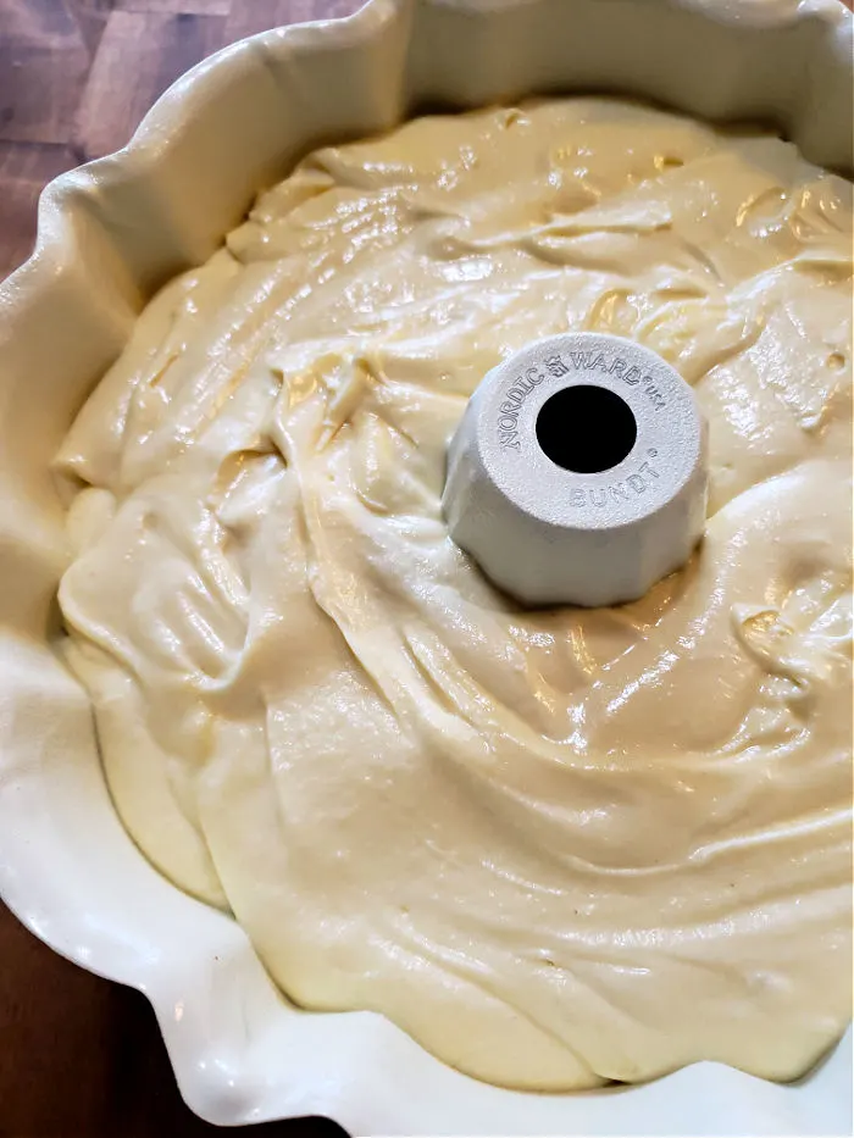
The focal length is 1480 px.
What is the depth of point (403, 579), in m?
0.309
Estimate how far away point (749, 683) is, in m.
0.301
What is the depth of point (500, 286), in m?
0.347
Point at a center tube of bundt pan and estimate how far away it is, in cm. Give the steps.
Location: (578, 471)
Opposite edges: (522, 603), (635, 344)
Apparent size = √((635 - 522)² + (603 - 344)²) = 283 px
Physical size ≈ 5.8 cm
Depth = focal length × physical size / apparent size = 1480 × 5.8 / 283 = 30.3 cm
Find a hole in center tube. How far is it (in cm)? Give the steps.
Location: (586, 428)
Opposite edges: (537, 425), (637, 433)
Apparent size = √((637 - 537)² + (433 - 425)²) = 100 px
Physical size ≈ 2.1 cm
Depth = focal length × physical size / apparent size = 1480 × 2.1 / 100 = 31.1 cm
